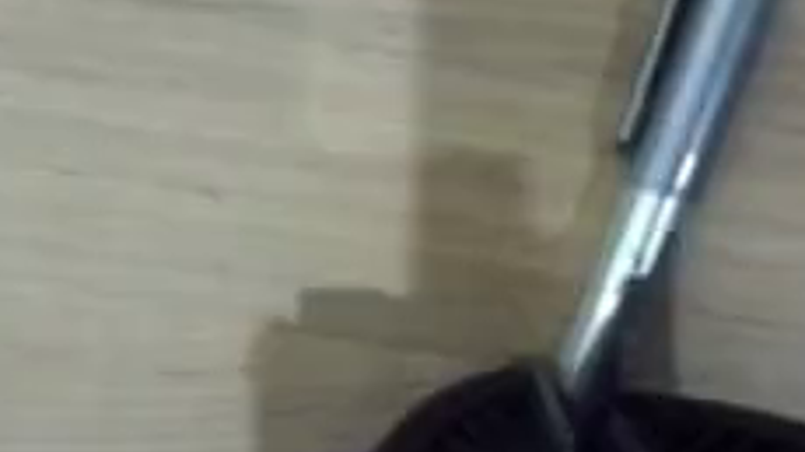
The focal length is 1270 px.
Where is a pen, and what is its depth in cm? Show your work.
Pixel: (673, 120)
Endpoints: (626, 113), (712, 151)
Apparent size = sqrt((712 - 626)^2 + (151 - 113)^2) = 94 px
Real size ≈ 1.4 cm
Depth = focal length * real size / apparent size = 1270 * 1.4 / 94 = 18.9 cm
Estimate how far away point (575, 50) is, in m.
0.195
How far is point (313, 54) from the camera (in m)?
0.195
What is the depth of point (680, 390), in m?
0.211
